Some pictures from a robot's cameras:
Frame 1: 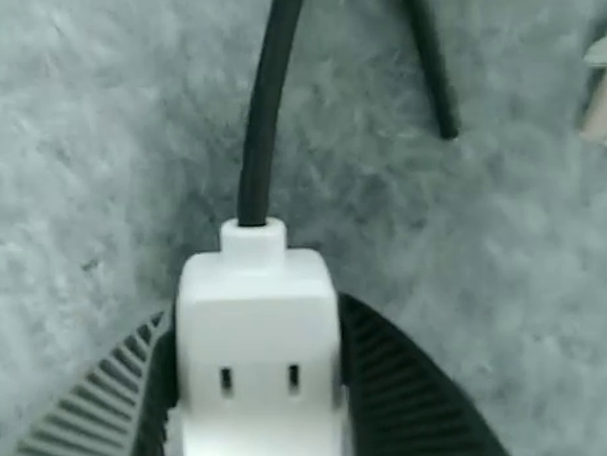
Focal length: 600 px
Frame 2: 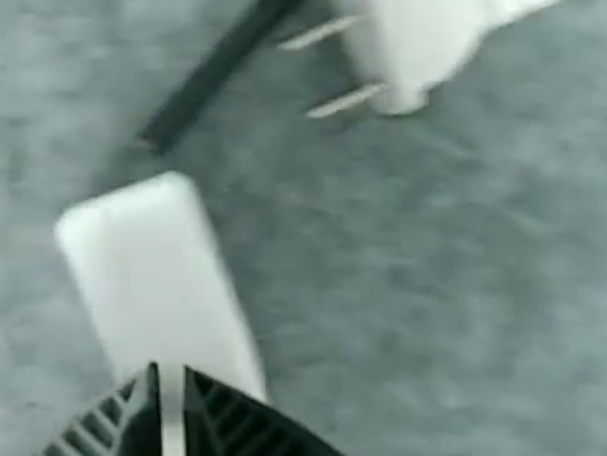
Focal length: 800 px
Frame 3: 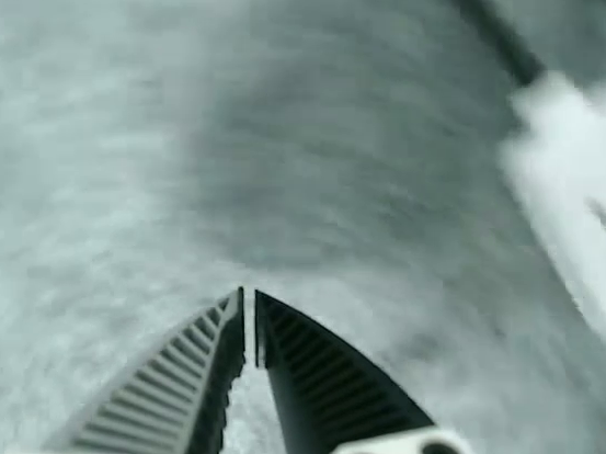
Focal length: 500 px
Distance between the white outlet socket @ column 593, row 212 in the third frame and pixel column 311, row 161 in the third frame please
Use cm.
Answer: 6.0
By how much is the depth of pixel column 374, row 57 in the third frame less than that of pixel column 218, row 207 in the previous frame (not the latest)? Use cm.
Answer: 2.3
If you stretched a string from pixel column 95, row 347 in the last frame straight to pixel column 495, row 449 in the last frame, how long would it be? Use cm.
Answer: 10.9
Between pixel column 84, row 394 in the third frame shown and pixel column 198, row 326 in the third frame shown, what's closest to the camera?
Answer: pixel column 198, row 326 in the third frame shown
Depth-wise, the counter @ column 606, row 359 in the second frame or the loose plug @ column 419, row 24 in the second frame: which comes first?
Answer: loose plug
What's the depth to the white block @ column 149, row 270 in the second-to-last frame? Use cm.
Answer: 13.0
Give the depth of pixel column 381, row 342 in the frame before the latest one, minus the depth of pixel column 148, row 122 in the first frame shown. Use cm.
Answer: 3.2
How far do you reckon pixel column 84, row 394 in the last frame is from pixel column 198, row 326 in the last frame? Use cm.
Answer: 6.1
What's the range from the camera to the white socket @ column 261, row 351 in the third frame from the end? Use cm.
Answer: 9.8
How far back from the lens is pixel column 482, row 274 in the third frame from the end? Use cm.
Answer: 12.8
